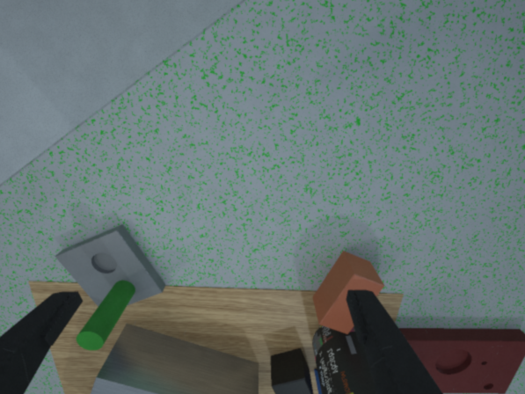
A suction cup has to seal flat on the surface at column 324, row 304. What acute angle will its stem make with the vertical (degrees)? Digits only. 90
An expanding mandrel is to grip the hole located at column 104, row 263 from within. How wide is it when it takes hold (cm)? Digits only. 2.3
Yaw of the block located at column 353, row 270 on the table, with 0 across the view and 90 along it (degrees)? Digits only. 65
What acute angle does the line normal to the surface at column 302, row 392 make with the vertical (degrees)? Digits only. 0
